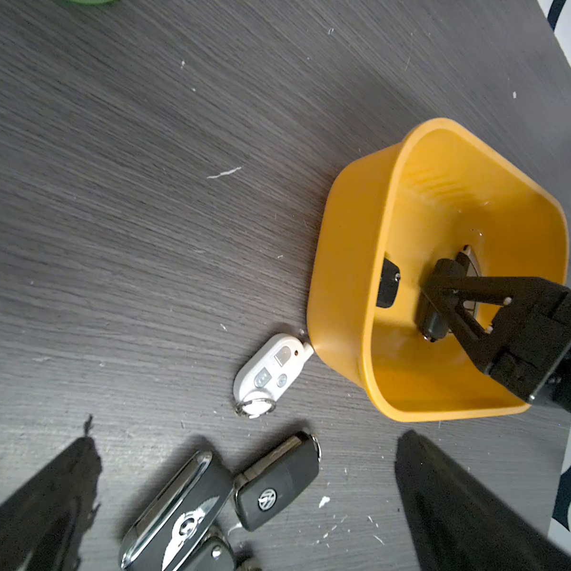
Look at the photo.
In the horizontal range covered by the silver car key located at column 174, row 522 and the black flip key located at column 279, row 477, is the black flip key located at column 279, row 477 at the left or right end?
right
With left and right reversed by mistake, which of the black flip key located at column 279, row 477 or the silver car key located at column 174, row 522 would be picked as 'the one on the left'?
the black flip key
